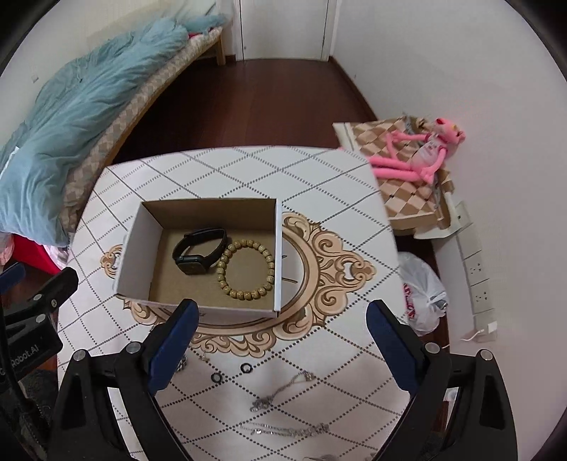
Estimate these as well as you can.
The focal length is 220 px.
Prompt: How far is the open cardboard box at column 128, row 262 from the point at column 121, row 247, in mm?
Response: 106 millimetres.

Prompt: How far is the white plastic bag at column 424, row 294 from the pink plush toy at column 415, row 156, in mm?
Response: 454 millimetres.

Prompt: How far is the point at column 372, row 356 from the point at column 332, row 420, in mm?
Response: 95 millimetres.

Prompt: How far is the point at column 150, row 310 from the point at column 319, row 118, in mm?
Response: 1270 millimetres.

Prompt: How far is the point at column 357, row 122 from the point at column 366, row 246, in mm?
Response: 1179 millimetres.

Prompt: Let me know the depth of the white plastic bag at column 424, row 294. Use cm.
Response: 52.7 centimetres.

